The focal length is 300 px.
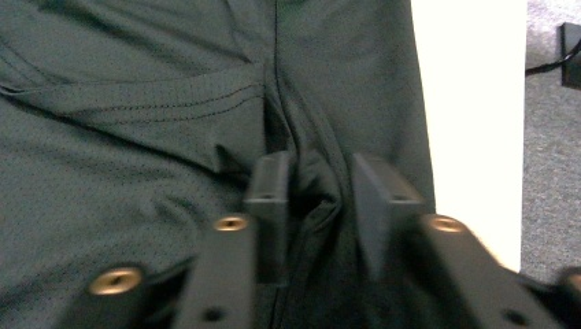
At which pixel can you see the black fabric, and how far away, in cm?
(139, 103), 12.8 cm

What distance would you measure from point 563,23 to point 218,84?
1511 millimetres

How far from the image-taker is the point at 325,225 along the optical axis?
0.340 feet

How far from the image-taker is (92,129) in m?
0.129

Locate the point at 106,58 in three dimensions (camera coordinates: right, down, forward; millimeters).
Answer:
(-91, -53, 147)

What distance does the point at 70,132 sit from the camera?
12.7 centimetres

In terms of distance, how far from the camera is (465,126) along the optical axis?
0.130 meters

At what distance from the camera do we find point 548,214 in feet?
2.600

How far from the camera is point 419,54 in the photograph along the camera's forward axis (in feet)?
0.456

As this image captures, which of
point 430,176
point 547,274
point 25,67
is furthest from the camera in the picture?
point 547,274

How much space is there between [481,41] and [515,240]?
0.342 ft

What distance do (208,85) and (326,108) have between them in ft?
0.174

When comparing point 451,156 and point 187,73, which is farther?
point 187,73

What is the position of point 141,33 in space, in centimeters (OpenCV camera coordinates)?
(-7.6, -6.8, 15.3)

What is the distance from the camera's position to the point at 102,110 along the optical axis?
0.127 meters

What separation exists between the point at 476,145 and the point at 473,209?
2.9cm

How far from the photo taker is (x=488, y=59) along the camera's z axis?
0.147 meters
